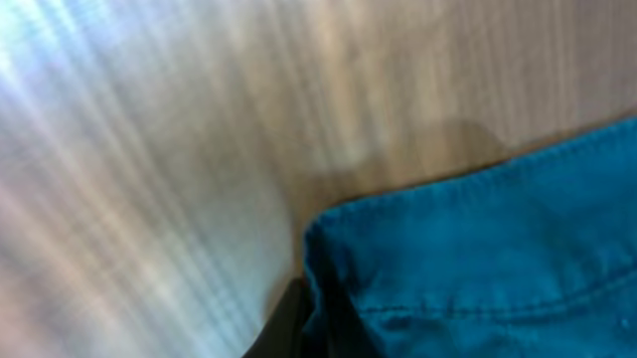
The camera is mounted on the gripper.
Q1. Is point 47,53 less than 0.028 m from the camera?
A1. No.

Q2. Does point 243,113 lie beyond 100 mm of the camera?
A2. No.

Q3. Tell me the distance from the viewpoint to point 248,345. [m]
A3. About 0.110 m.

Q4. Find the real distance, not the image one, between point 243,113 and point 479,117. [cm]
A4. About 5.9 cm.

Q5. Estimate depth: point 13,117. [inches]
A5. About 2.7 in.

